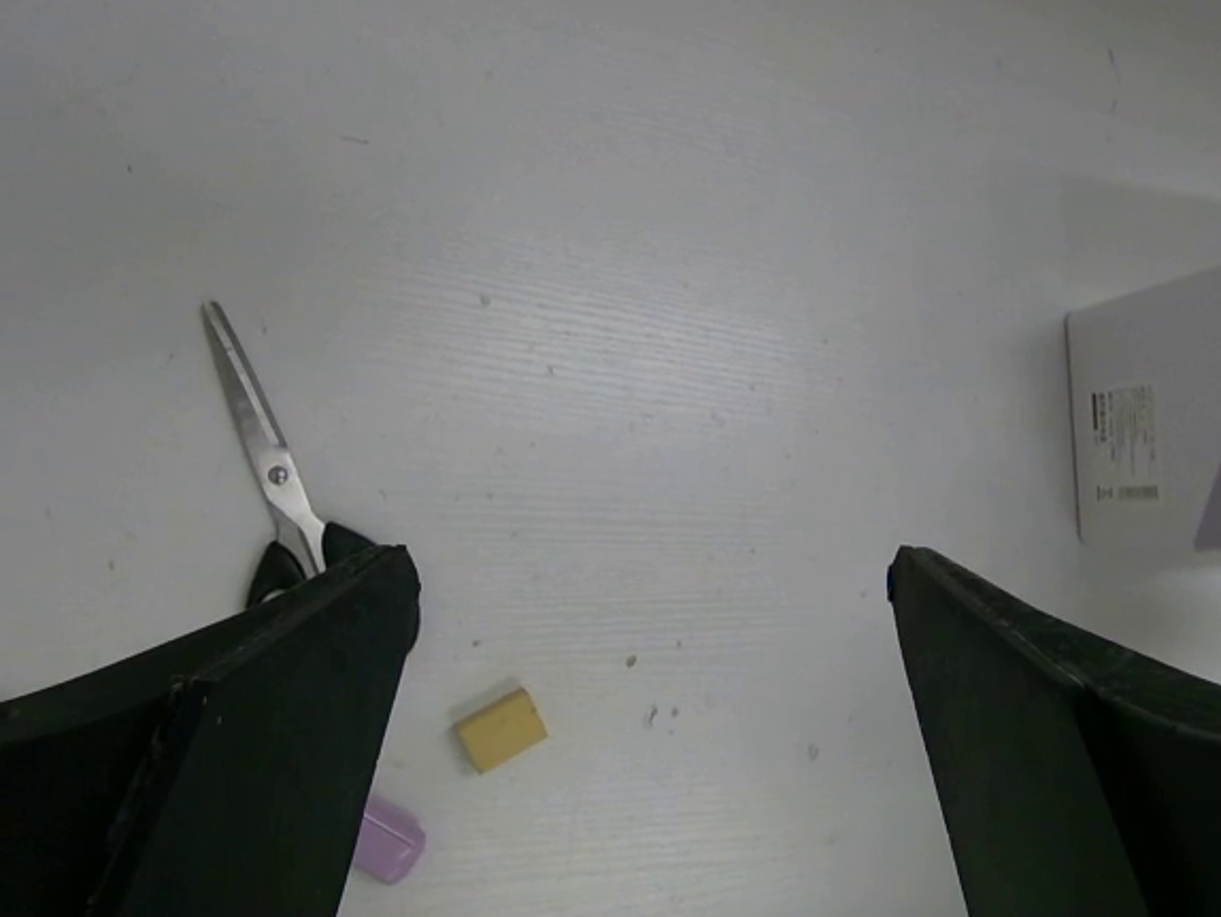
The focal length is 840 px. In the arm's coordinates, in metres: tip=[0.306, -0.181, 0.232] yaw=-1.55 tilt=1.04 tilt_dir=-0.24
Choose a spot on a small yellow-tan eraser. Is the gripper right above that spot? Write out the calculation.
Small yellow-tan eraser: pixel (503, 728)
Spot straight below the gripper: (467, 560)
Gap right in the image: about 0.015 m
Gap up in the image: about -0.070 m
Image right, in the arm's axes = (cos(yaw), sin(yaw)) = (cos(-1.55), sin(-1.55)) = (0.021, -1.000)
Image up, in the arm's axes = (-sin(yaw), cos(yaw)) = (1.000, 0.021)
Move = gap right * image right + gap up * image up = 0.015 * (0.021, -1.000) + (-0.070) * (1.000, 0.021) = (-0.070, -0.016) m
Target = tip + move = (0.306, -0.181) + (-0.070, -0.016) = (0.236, -0.197) m
Length of the move = sqrt((-0.070)^2 + (-0.016)^2) = 0.072 m
Lined up (within 0.02 m)? 0.072 >= 0.02, so no
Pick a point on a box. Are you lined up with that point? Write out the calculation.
Box: pixel (1211, 430)
Spot straight below the gripper: (467, 560)
Gap right in the image: about 0.349 m
Gap up in the image: about 0.059 m
Image right, in the arm's axes = (cos(yaw), sin(yaw)) = (cos(-1.55), sin(-1.55)) = (0.021, -1.000)
Image up, in the arm's axes = (-sin(yaw), cos(yaw)) = (1.000, 0.021)
Move = gap right * image right + gap up * image up = 0.349 * (0.021, -1.000) + 0.059 * (1.000, 0.021) = (0.066, -0.348) m
Target = tip + move = (0.306, -0.181) + (0.066, -0.348) = (0.372, -0.529) m
Length of the move = sqrt(0.066^2 + (-0.348)^2) = 0.354 m
Lined up (within 0.02 m)? 0.354 >= 0.02, so no
